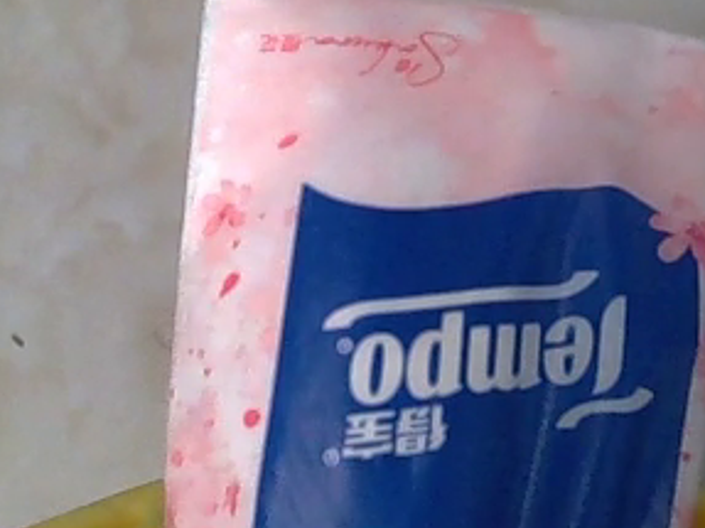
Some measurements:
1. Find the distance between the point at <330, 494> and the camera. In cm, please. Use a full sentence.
Looking through the camera, the point at <330, 494> is about 6.6 centimeters away.
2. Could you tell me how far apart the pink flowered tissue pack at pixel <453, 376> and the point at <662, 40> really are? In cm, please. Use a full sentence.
The distance from the pink flowered tissue pack at pixel <453, 376> to the point at <662, 40> is 2.9 centimeters.
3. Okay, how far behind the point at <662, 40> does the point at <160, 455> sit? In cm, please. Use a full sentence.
The point at <160, 455> is more remote from the camera than the point at <662, 40> by 13.2 centimeters.
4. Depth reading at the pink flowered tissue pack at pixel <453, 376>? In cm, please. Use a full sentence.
The range from the camera to the pink flowered tissue pack at pixel <453, 376> is 6.6 centimeters.
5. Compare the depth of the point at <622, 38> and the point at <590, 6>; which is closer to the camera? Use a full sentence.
Of the point at <622, 38> and the point at <590, 6>, the shallower in depth is the point at <622, 38>.
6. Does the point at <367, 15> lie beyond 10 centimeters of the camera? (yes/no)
no
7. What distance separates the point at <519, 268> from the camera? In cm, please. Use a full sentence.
The distance between the lens and the point at <519, 268> is 6.6 centimeters.
